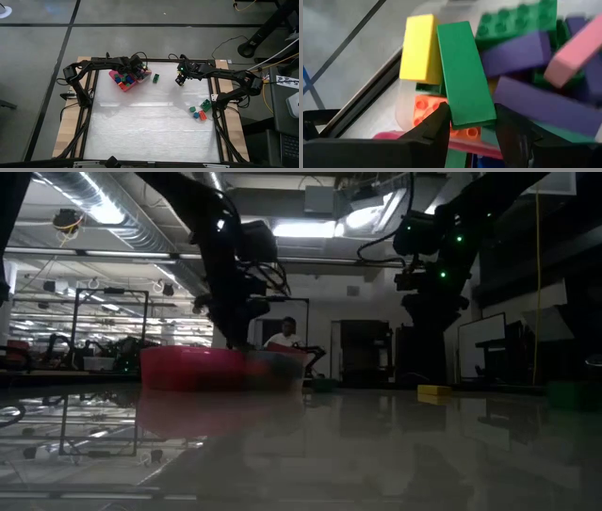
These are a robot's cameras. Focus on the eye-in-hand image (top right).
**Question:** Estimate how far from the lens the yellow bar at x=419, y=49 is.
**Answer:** 13.9 cm

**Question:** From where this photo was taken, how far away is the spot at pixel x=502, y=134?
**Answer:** 8.6 cm

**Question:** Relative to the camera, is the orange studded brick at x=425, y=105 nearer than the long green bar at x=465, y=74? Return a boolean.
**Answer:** false

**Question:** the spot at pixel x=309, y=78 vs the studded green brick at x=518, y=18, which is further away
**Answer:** the spot at pixel x=309, y=78

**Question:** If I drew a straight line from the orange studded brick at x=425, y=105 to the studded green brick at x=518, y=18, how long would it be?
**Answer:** 10.7 cm

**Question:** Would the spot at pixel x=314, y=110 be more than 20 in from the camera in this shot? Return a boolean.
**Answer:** false

